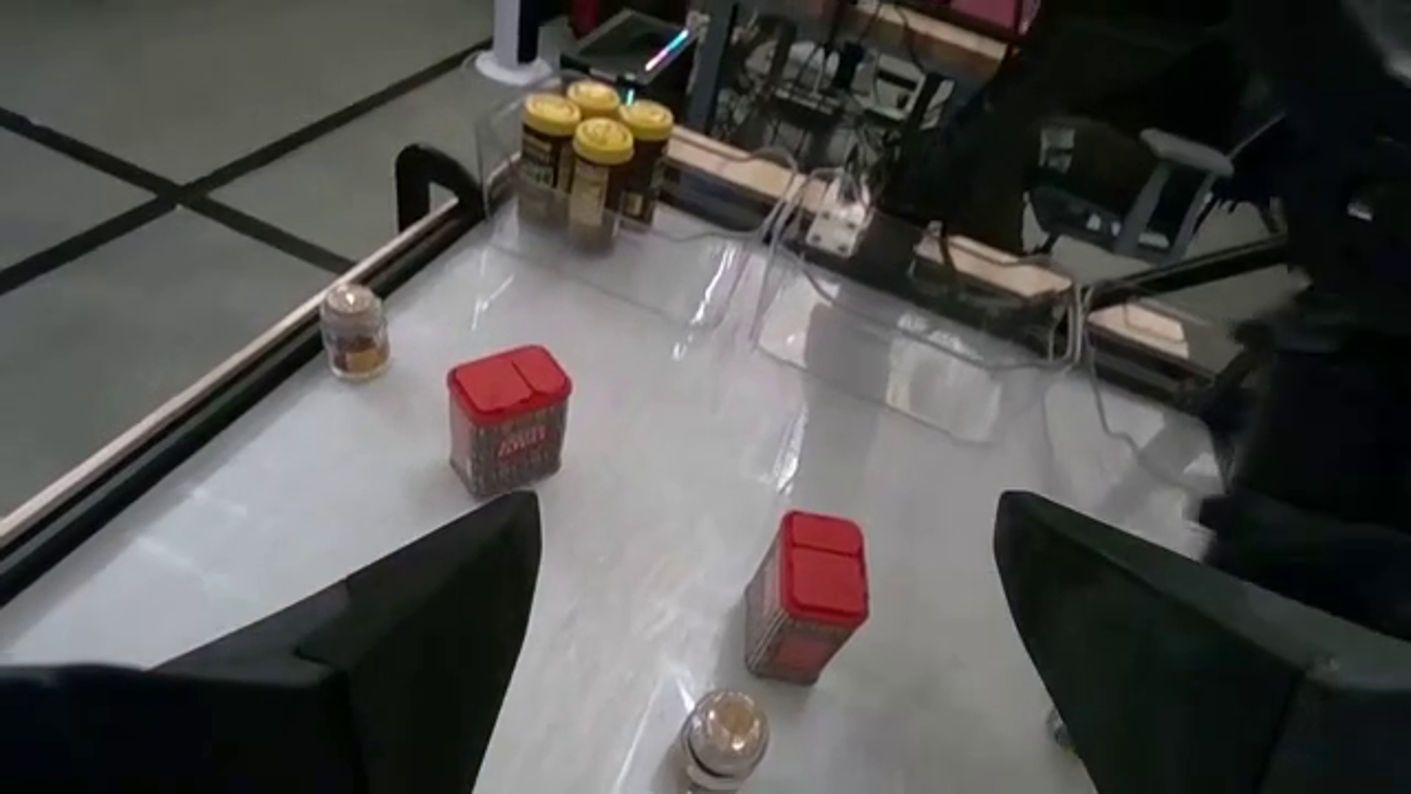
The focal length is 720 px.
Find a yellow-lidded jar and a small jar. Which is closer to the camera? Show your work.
Yellow-lidded jar: pixel (600, 140), depth ~ 59.3 cm
Small jar: pixel (349, 312), depth ~ 46.9 cm
Comparison: 46.9 < 59.3
Closer: small jar
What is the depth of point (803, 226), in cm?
75.2
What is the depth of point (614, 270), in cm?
65.4
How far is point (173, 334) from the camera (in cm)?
158.2
